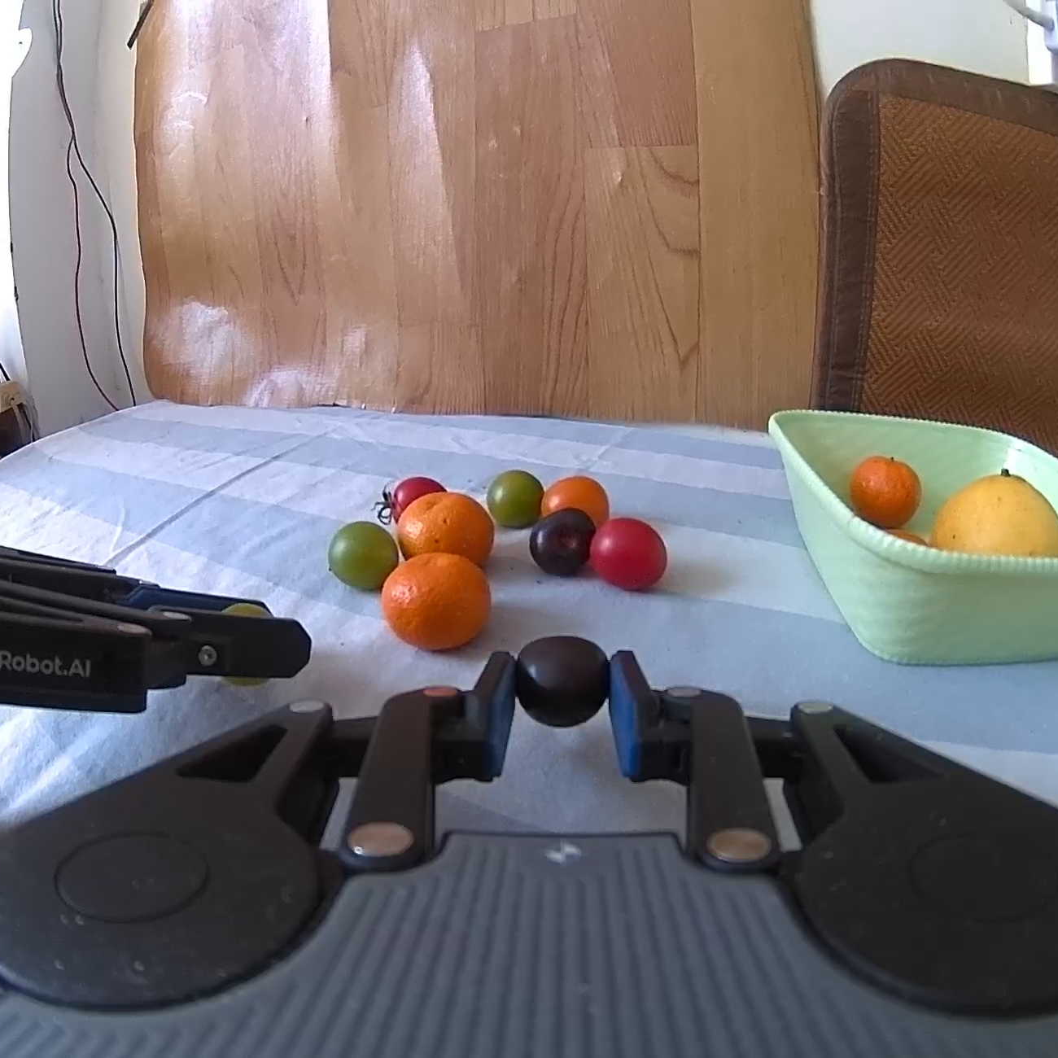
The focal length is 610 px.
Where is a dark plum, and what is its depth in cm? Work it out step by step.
Location: (561, 680)
Endpoints: (562, 636), (562, 727)
Size in the image = 727 - 636 = 91 px
True size ≈ 2.2 cm
Depth = focal length * true size / size in the image = 610 * 2.2 / 91 = 14.7 cm
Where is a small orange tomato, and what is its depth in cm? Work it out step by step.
Location: (575, 499)
Endpoints: (544, 492), (608, 505)
Size in the image = sqrt((608 - 544)^2 + (505 - 492)^2) = 65 px
True size ≈ 3.0 cm
Depth = focal length * true size / size in the image = 610 * 3.0 / 65 = 28.2 cm
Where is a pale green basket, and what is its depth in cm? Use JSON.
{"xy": [981, 619], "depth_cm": 16.8}
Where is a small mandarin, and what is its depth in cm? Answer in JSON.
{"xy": [885, 491], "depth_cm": 27.4}
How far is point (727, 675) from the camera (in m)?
0.20
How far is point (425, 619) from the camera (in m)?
0.20
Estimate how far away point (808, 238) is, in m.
0.38
